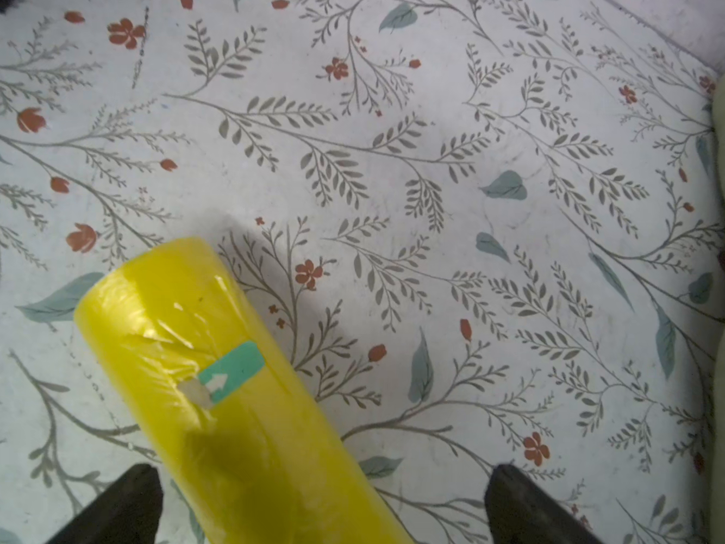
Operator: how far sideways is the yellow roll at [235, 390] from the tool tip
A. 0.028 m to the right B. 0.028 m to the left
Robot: B
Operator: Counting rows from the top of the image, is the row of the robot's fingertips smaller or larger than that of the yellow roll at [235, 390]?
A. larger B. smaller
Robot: A
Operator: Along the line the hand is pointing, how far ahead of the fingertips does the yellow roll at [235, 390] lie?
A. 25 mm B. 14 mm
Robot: A
